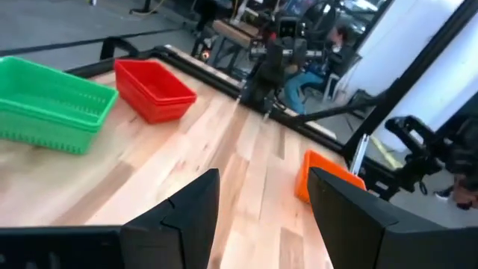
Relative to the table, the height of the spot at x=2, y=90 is 34 mm.
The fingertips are 241 mm off the table.
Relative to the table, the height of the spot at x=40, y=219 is 0 mm.
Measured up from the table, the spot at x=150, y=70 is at 52 mm.
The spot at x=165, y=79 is 50 mm above the table.
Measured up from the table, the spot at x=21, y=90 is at 25 mm.
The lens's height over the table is 304 mm.
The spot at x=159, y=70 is 60 mm above the table.
